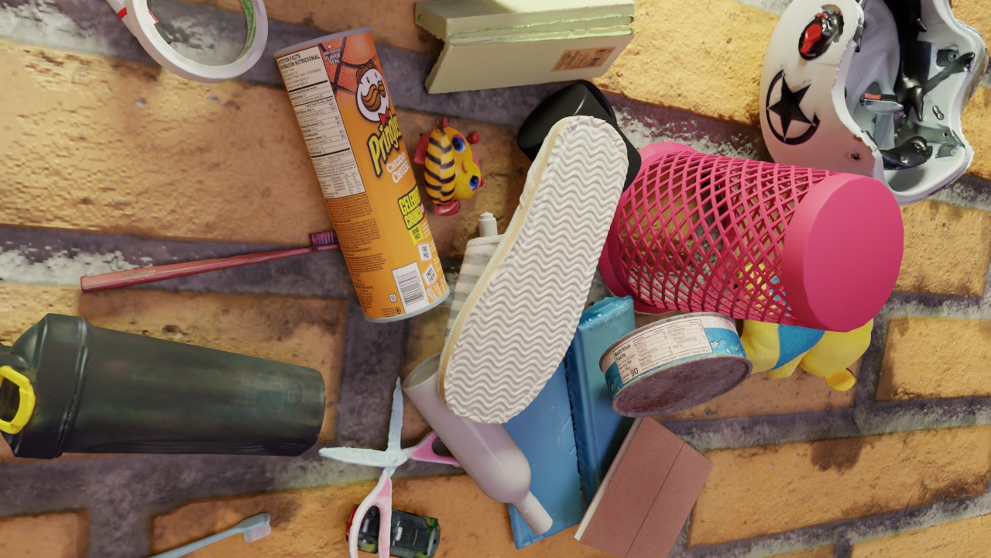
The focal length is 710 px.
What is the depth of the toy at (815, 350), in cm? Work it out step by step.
Endpoints: (740, 337), (871, 337)
Actual size ≈ 15.5 cm
Size in the image = 871 - 740 = 131 px
Depth = focal length · actual size / size in the image = 710 · 15.5 / 131 = 84.0 cm
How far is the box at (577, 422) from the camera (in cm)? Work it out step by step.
Endpoints: (633, 302), (512, 534)
Actual size ≈ 26.3 cm
Size in the image = √((633 - 512)² + (534 - 302)²) = 262 px
Depth = focal length · actual size / size in the image = 710 · 26.3 / 262 = 71.3 cm
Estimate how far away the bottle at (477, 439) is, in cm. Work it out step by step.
Endpoints: (415, 367), (550, 527)
Actual size ≈ 19.2 cm
Size in the image = √((550 - 415)² + (527 - 367)²) = 209 px
Depth = focal length · actual size / size in the image = 710 · 19.2 / 209 = 65.2 cm
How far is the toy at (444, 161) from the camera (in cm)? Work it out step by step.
Endpoints: (447, 118), (447, 215)
Actual size ≈ 8.1 cm
Size in the image = 215 - 118 = 97 px
Depth = focal length · actual size / size in the image = 710 · 8.1 / 97 = 59.3 cm
